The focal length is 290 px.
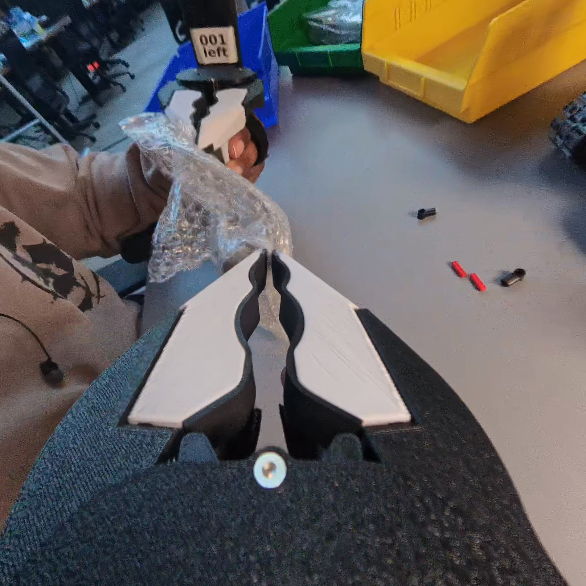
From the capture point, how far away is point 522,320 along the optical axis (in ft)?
0.739

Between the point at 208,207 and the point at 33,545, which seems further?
the point at 208,207

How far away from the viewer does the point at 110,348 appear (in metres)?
0.295

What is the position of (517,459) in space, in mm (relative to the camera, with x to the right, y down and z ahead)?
(132, 98, 189)

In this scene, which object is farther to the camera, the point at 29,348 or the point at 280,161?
the point at 280,161

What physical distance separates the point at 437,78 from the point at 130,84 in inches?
186.01

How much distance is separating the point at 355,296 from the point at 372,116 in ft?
0.968

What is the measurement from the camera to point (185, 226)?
15.6 centimetres

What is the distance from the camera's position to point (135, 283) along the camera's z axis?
0.495 meters

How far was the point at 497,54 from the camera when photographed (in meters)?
0.277

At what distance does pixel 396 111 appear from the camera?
0.401 metres

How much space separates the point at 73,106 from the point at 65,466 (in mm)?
5314

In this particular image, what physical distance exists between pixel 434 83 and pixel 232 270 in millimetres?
360

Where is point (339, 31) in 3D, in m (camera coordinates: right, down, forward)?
(0.078, -0.454, 0.492)

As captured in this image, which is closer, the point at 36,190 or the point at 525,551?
the point at 525,551

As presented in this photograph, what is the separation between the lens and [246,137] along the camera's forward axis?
10.16 inches

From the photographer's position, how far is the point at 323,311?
0.313 feet
